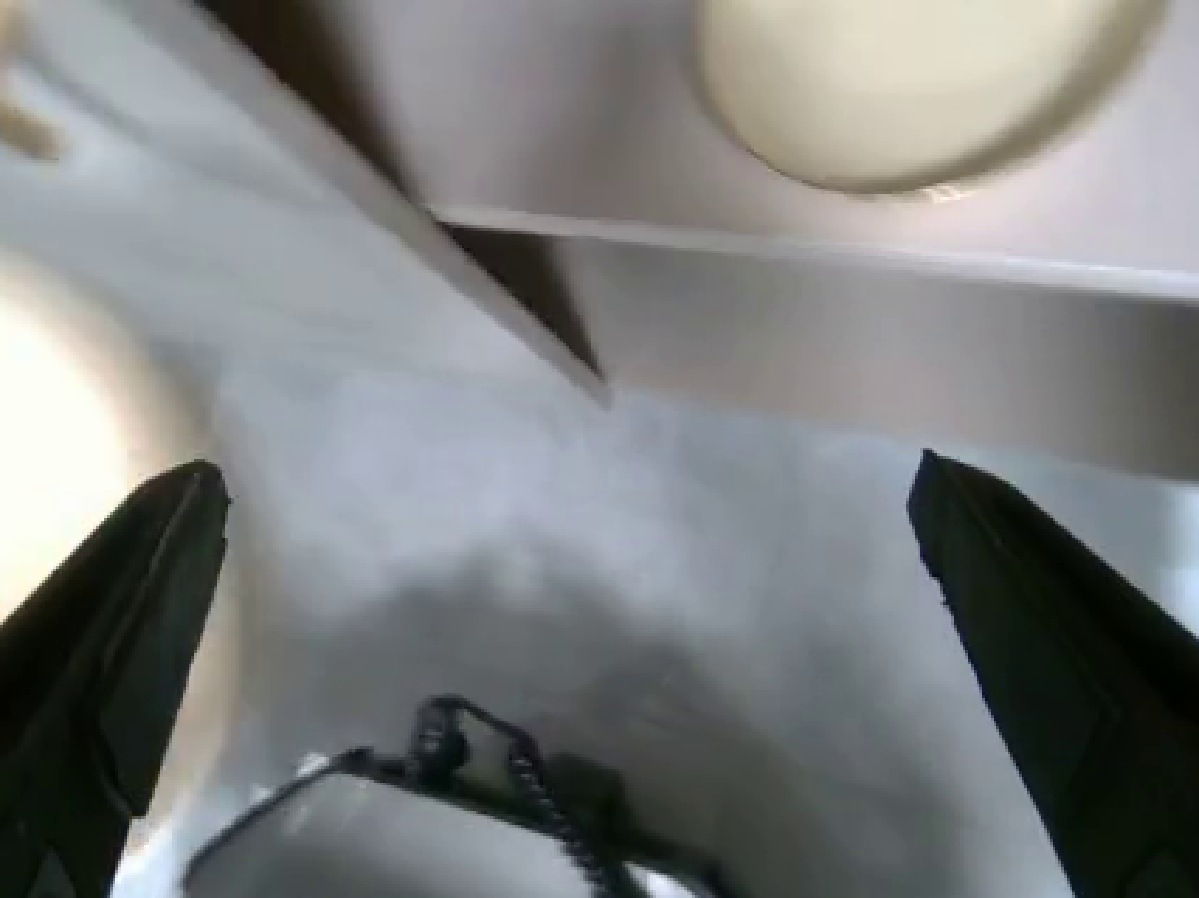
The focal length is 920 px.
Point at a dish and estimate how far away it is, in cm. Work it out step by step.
Position in the image: (918, 71)
Edges: (707, 98), (1104, 98)
Apparent span = 1104 - 707 = 397 px
True span ~ 13.5 cm
Distance from the camera = focal length * true span / apparent span = 920 * 13.5 / 397 = 31.3 cm
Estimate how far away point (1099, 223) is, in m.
0.309
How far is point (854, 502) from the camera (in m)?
0.730
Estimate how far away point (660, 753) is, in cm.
79.8
